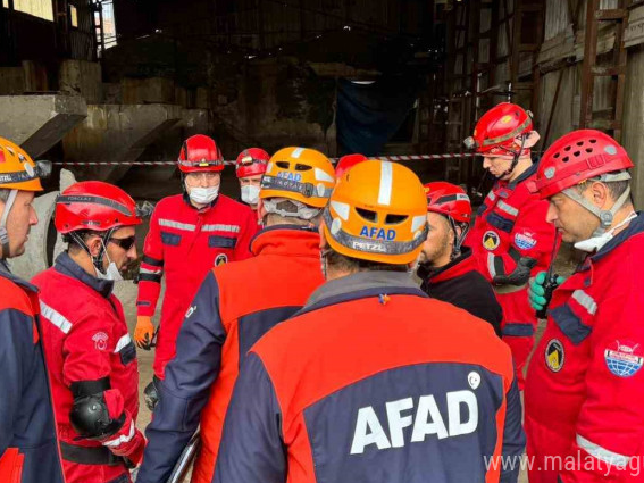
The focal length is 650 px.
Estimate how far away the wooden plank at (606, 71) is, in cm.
766.0
